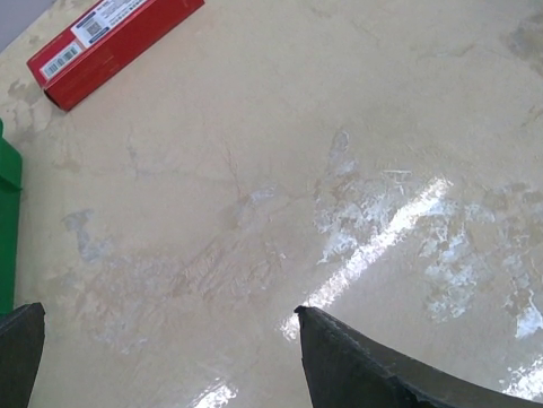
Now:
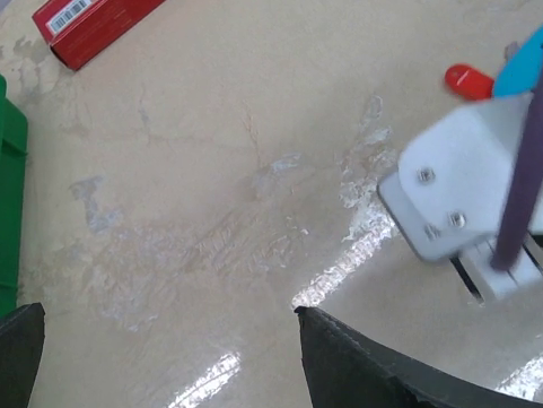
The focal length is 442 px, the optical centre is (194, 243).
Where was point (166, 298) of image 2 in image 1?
[155, 322]
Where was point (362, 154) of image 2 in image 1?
[332, 184]
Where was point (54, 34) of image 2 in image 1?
[48, 79]
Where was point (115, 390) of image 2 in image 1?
out of view
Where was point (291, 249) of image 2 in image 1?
[271, 272]
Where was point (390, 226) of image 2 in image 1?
[359, 249]
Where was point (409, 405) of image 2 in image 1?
on the gripper
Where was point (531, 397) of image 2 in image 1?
hidden
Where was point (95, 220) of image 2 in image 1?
[87, 250]
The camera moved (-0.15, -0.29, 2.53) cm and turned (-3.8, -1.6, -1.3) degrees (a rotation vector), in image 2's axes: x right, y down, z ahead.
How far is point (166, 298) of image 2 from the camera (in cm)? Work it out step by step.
In image 1: (155, 322)
Lens distortion: small
With the camera's turn undone = (155, 322) rotated by (3.8, 1.6, 1.3) degrees = (166, 291)
Shift in y = 291 - 298 = -7 px, too small to triangulate
Estimated depth ≈ 34.8 cm
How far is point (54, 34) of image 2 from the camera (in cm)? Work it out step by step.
In image 1: (48, 79)
Lens distortion: small
With the camera's turn undone = (48, 79) rotated by (3.8, 1.6, 1.3) degrees = (62, 43)
Shift in y = 43 - 34 = 9 px, too small to triangulate
Estimated depth ≈ 39.2 cm
